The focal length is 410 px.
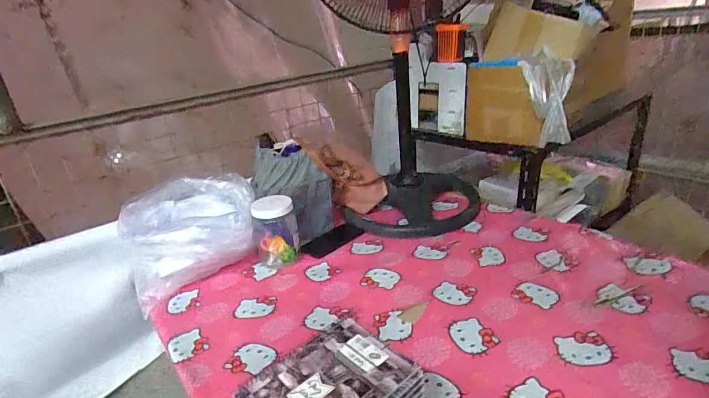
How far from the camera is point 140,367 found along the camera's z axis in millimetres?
986

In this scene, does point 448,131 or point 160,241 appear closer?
point 160,241

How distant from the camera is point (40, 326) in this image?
869mm

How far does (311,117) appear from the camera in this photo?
1.252 metres

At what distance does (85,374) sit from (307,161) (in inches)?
27.69

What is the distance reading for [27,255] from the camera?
0.842 meters

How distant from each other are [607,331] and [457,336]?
0.244 m

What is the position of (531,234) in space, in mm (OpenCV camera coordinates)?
(426, 86, 983)

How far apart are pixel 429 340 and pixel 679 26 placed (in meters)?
1.436

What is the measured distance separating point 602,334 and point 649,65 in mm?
1200

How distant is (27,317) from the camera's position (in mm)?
854

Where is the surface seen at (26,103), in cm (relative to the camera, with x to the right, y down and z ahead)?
(-89.1, -26.1, 110.8)

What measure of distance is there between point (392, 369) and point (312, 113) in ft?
2.855

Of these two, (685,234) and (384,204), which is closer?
(384,204)

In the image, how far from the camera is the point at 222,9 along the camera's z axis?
4.088 ft

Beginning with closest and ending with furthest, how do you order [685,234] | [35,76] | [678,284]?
[678,284], [35,76], [685,234]

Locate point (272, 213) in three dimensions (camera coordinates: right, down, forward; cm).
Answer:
(-18.5, 3.2, 91.6)

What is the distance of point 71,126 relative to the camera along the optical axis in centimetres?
83.4

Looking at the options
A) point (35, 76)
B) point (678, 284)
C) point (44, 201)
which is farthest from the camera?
point (35, 76)

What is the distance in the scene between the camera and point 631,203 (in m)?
1.505

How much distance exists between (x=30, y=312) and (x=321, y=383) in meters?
0.721

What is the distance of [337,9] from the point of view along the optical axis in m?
0.892

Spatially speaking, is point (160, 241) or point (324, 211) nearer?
point (160, 241)
